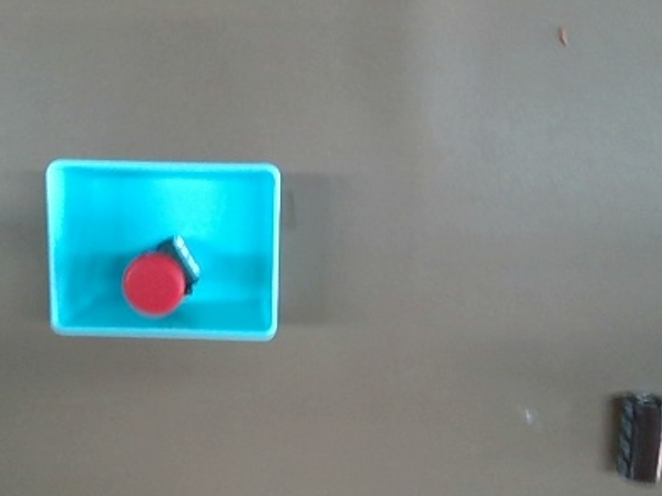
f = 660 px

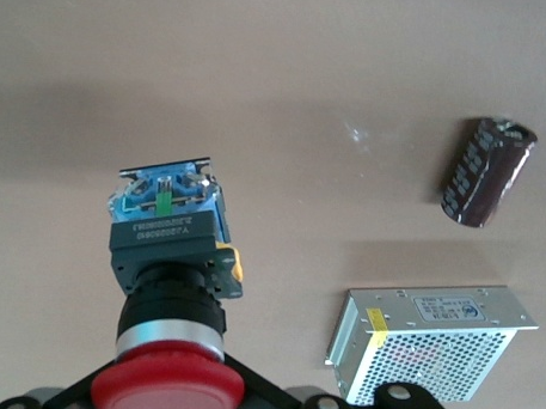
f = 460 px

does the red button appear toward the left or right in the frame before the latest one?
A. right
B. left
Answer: B
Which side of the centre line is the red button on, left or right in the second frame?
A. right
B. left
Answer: B
